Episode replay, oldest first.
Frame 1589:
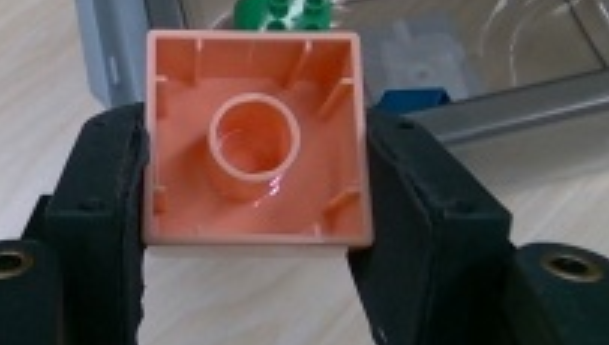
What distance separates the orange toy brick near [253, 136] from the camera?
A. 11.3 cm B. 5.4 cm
A
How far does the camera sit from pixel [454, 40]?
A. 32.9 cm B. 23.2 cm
A
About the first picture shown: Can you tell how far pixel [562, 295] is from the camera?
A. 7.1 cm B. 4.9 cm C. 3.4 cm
A
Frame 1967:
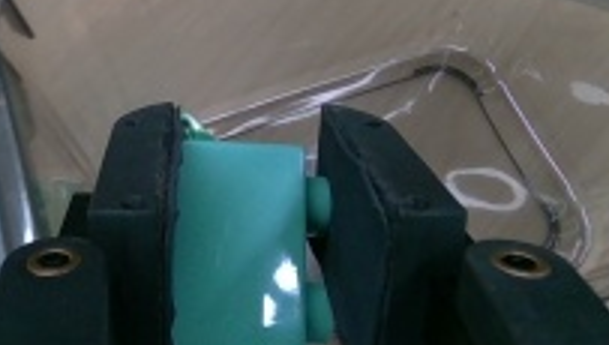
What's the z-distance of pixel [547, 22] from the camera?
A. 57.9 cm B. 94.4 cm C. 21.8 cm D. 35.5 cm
D
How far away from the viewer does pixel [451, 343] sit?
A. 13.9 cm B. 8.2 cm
B
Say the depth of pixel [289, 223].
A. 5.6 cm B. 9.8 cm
B
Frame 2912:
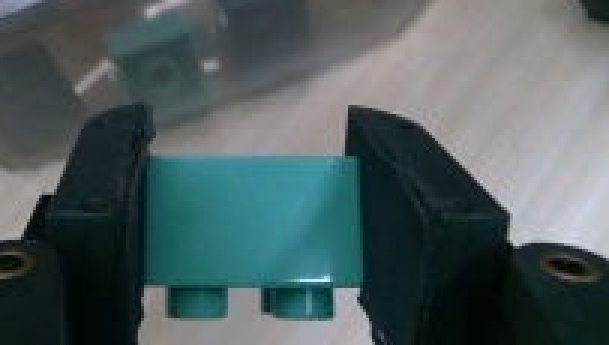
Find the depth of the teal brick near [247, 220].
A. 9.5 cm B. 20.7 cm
A
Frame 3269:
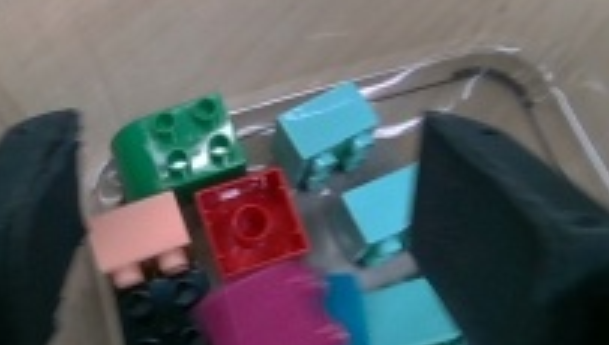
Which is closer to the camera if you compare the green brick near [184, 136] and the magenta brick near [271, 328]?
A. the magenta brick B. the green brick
A
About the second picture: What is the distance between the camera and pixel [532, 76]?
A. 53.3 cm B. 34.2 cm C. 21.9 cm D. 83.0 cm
B
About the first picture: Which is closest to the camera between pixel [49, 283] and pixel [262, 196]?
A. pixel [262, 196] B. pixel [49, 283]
B
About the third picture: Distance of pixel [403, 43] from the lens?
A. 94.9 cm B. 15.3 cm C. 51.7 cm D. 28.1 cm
D
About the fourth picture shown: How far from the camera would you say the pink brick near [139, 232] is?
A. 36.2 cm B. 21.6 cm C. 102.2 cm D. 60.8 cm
B
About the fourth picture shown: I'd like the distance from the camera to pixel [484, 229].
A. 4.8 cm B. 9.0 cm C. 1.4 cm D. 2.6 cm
B
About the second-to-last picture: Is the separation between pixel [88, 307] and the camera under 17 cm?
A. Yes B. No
A
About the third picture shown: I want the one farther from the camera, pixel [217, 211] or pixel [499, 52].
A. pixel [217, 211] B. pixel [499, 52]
B
